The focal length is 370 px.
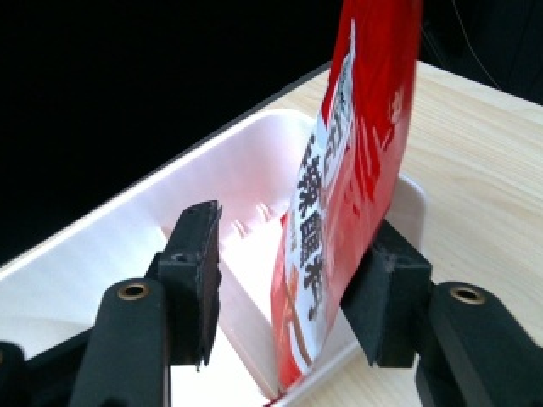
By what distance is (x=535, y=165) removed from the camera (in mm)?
301

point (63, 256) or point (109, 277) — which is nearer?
point (63, 256)

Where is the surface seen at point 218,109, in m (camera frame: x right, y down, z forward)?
(-0.175, -0.304, 1.182)

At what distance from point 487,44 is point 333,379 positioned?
1.18 meters

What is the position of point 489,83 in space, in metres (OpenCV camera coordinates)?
(0.651, -0.360, 1.159)

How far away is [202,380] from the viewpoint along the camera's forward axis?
9.25 inches

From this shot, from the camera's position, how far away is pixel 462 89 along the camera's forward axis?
0.37 meters

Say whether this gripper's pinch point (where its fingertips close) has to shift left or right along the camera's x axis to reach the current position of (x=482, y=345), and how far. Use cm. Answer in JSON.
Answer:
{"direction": "right", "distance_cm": 3.3}

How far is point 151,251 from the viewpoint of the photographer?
0.849ft

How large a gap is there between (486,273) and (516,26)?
3.477 ft

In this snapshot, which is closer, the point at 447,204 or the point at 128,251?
the point at 128,251

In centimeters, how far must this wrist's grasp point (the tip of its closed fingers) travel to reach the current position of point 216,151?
14.6

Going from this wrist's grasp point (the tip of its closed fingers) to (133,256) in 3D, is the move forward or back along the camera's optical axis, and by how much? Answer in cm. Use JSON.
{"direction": "forward", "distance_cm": 13.8}

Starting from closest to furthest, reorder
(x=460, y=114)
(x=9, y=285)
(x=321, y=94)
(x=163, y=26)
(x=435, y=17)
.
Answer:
(x=9, y=285), (x=460, y=114), (x=321, y=94), (x=163, y=26), (x=435, y=17)

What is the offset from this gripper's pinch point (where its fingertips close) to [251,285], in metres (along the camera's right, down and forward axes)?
(-0.014, 0.055, 0.162)

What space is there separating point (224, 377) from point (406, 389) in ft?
0.35

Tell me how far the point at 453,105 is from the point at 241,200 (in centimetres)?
22.5

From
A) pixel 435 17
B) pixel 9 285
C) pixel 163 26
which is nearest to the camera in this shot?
pixel 9 285

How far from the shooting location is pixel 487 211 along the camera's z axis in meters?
0.28

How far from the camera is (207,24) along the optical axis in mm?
993

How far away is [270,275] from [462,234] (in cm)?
14.0

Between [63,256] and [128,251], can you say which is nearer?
[63,256]

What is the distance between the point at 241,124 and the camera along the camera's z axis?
253mm

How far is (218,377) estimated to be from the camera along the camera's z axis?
23.5cm

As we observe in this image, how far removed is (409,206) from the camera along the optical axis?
0.661ft

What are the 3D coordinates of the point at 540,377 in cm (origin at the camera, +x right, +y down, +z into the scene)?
(3.7, 2.4, 5.4)
